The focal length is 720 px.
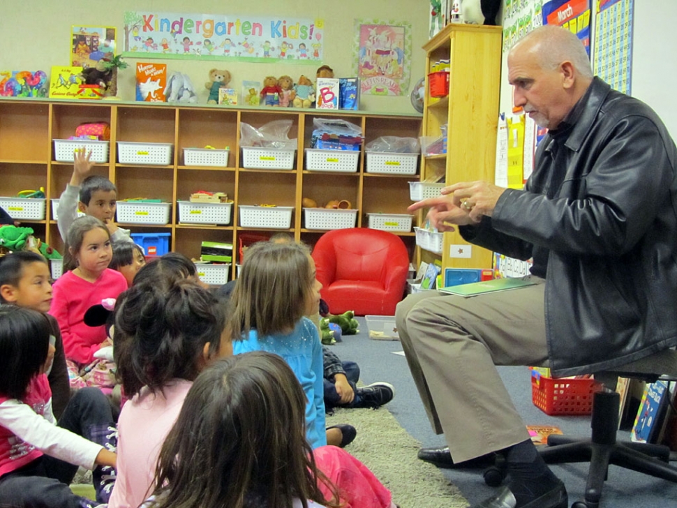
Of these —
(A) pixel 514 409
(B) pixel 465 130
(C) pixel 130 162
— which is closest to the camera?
(A) pixel 514 409

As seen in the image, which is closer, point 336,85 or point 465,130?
point 465,130

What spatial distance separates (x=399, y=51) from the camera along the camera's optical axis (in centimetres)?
634

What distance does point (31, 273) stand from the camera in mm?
2314

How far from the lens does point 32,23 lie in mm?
6188

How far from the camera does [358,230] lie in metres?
5.70

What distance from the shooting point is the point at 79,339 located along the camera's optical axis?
268cm

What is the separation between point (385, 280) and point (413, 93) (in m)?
1.67

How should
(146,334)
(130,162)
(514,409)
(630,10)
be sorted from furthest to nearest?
(130,162)
(630,10)
(514,409)
(146,334)

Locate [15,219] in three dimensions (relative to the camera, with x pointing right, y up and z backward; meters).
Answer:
(-2.63, 0.28, -5.90)

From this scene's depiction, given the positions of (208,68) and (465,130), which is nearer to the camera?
(465,130)

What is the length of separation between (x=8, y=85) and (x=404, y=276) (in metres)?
3.64

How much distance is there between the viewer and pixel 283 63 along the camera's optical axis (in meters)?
6.29

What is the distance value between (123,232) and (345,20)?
3274 millimetres

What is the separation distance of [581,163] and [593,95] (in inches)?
7.5

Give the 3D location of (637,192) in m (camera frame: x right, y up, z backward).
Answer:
(0.68, 0.14, -1.66)

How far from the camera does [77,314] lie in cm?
272

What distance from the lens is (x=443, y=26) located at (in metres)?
5.16

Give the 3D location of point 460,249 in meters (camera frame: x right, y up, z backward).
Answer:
(0.80, 0.03, -4.73)

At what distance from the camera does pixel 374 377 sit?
136 inches

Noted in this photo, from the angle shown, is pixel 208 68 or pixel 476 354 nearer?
pixel 476 354

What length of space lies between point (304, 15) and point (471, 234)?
4.72 metres

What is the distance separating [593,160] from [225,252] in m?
4.48
